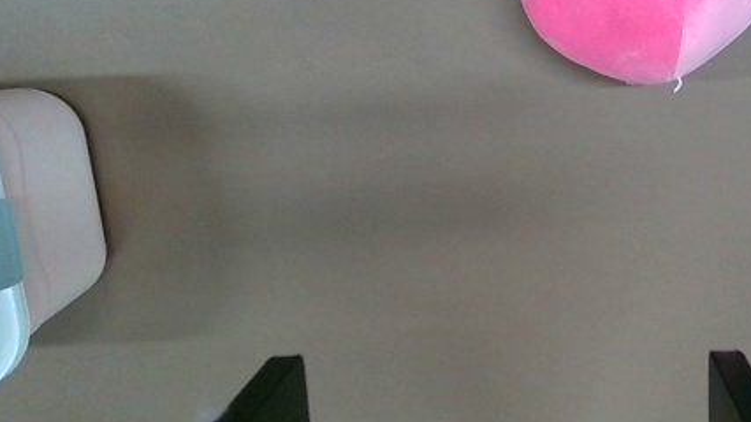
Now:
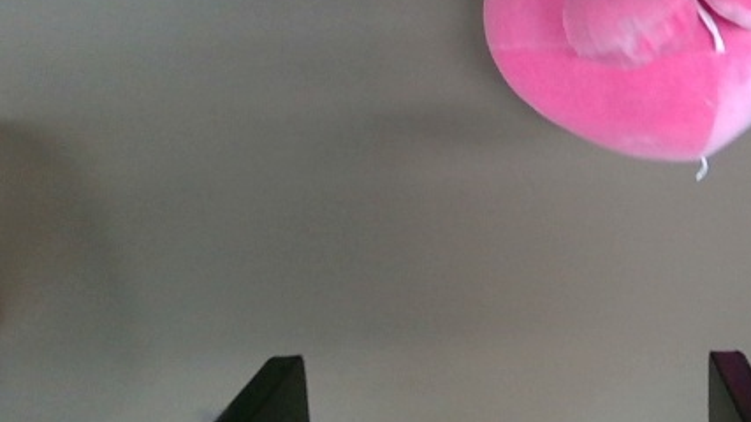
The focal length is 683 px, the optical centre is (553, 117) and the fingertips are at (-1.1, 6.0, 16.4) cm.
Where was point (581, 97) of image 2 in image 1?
[588, 20]
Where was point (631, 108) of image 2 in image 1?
[624, 25]
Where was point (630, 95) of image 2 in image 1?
[622, 14]
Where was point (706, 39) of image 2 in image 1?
out of view
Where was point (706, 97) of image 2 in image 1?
[674, 13]
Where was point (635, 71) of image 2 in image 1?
out of view
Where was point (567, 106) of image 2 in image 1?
[578, 31]
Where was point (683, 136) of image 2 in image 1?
[661, 48]
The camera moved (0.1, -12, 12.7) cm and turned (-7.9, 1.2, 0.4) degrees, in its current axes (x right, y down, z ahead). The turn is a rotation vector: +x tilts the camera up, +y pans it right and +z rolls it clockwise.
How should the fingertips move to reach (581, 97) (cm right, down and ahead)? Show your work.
Match in image 1: (588, 20)
Lens distortion: small
Without the rotation = (588, 20) rotated by (7.9, -1.2, -0.4) degrees = (573, -79)
Disparity in y = -79 - 97 = -176 px
Pixels from centre = -79 - 117 = -196 px
Depth = (focal length * move down - pixels from centre * move ahead) / disparity = (683 * (-12) - (-196) * 12.7) / (-176) = (-8196 - (-2489.2)) / (-176) = -5706.8 / (-176) = 32.4 cm
Right of the camera = (x - centre x) * depth / focal length = (581 - 553) * 32.4 / 683 = 1.3 cm
Down from the camera = (y - centre y) * depth / focal length = (97 - 117) * 32.4 / 683 = -0.9 cm
From the fingertips = (right, down, depth) - fingertips = (1.3, -0.9, 32.4) - (-1.1, 6.0, 16.4) = (2.4, -6.9, 16.0) cm
Would closing now pinch that exact spot? no
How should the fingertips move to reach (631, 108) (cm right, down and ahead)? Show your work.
Match in image 1: (624, 25)
Lens distortion: small
Without the rotation = (624, 25) rotated by (7.9, -1.2, -0.4) degrees = (610, -74)
Disparity in y = -74 - 108 = -182 px
Pixels from centre = -74 - 117 = -191 px
Depth = (focal length * move down - pixels from centre * move ahead) / disparity = (683 * (-12) - (-191) * 12.7) / (-182) = (-8196 - (-2425.7)) / (-182) = -5770.3 / (-182) = 31.7 cm
Right of the camera = (x - centre x) * depth / focal length = (631 - 553) * 31.7 / 683 = 3.6 cm
Down from the camera = (y - centre y) * depth / focal length = (108 - 117) * 31.7 / 683 = -0.4 cm
From the fingertips = (right, down, depth) - fingertips = (3.6, -0.4, 31.7) - (-1.1, 6.0, 16.4) = (4.7, -6.4, 15.3) cm
Would closing now pinch that exact spot? no
